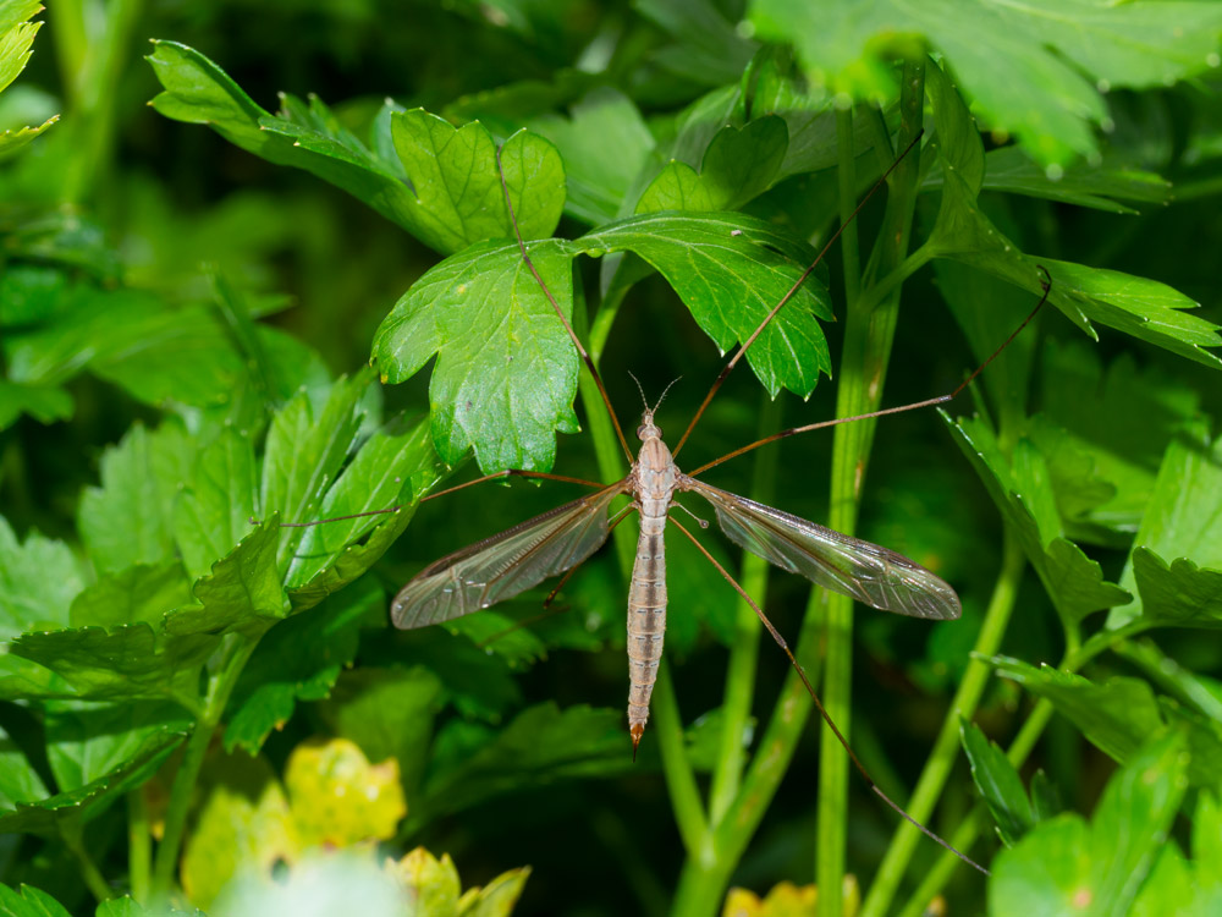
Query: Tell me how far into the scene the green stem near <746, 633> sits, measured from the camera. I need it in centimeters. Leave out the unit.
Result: 14.3
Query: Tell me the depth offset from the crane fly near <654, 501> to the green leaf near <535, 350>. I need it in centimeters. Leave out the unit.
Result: -3.4
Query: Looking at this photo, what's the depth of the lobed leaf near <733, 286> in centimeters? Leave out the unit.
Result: 12.0
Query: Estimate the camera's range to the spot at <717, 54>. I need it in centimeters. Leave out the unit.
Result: 16.1
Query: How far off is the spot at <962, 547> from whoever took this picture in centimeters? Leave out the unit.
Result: 17.2
